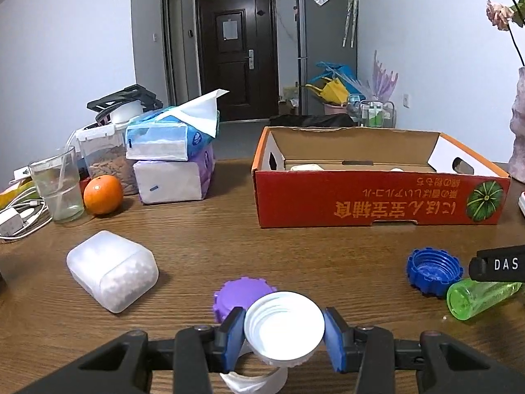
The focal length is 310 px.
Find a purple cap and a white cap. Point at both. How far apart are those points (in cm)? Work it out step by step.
Purple cap: pixel (242, 292), depth ≈ 24.2 cm
White cap: pixel (283, 325), depth ≈ 13.9 cm
Gap in the image plane ≈ 3.4 cm
Depth gap = 24.2 − 13.9 = 10.3 cm
Straight-line distance = √(gap in the image plane² + depth gap²) = √(3.4² + 10.3²) = 10.8 cm
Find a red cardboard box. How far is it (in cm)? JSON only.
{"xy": [356, 190], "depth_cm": 32.6}
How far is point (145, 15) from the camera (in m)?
2.09
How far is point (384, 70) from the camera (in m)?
1.94
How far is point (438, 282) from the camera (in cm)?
23.7
